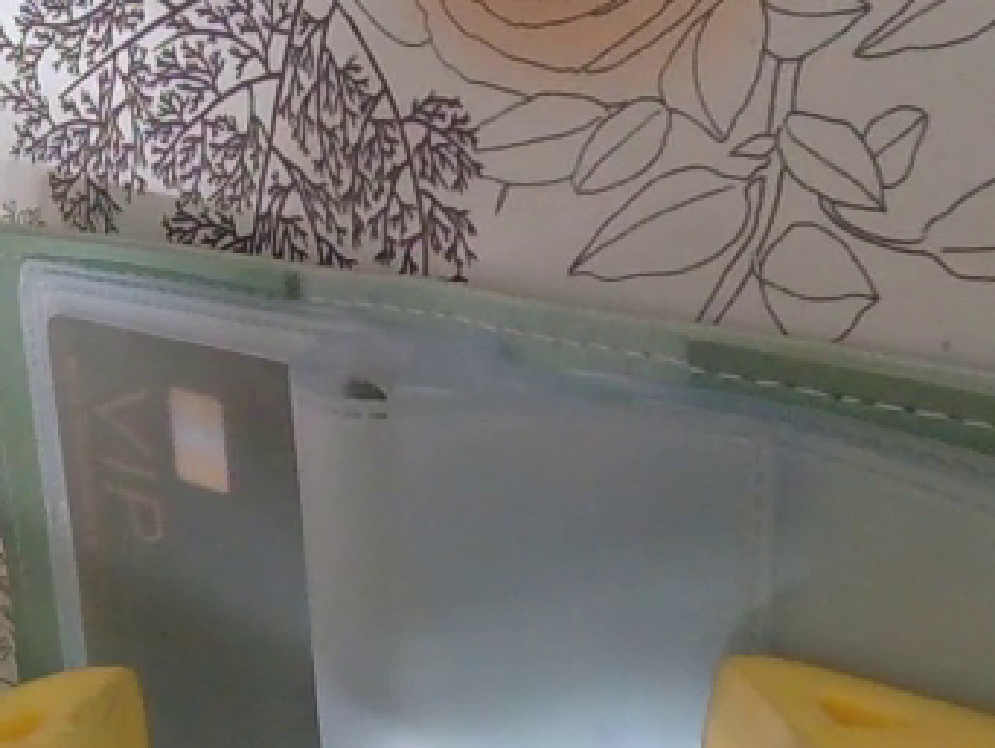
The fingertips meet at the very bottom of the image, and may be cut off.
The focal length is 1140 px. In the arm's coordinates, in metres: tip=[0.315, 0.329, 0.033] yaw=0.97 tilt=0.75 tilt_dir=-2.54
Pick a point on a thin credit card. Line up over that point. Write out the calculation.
Thin credit card: pixel (173, 426)
Where the gripper would land: (533, 647)
Error right in the picture: about -0.046 m
Error up in the picture: about 0.013 m
Picture right, in the arm's axes = (cos(yaw), sin(yaw)) = (cos(0.97), sin(0.97)) = (0.565, 0.825)
Picture up, in the arm's axes = (-sin(yaw), cos(yaw)) = (-0.825, 0.565)
Move = error right * picture right + error up * picture up = -0.046 * (0.565, 0.825) + 0.013 * (-0.825, 0.565) = (-0.037, -0.031) m
Goal = tip + move = (0.315, 0.329) + (-0.037, -0.031) = (0.278, 0.298) m
Length of the move = sqrt((-0.037)^2 + (-0.031)^2) = 0.048 m
Already lined up (within 0.02 m)? 0.048 >= 0.02, so no
